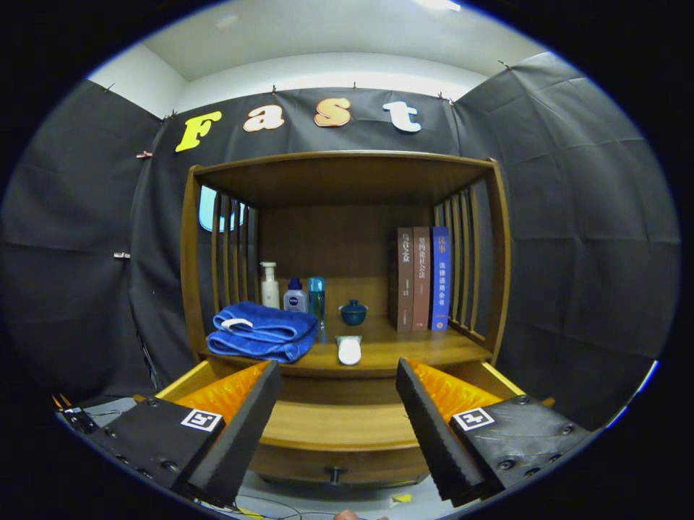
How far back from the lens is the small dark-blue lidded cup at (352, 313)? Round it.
Roughly 0.55 metres.
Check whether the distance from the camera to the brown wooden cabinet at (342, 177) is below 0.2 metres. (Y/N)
N.
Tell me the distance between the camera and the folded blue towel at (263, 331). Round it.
Roughly 0.36 metres.
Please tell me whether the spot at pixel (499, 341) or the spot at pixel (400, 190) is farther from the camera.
The spot at pixel (400, 190).
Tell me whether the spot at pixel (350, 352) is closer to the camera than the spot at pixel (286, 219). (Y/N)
Y.
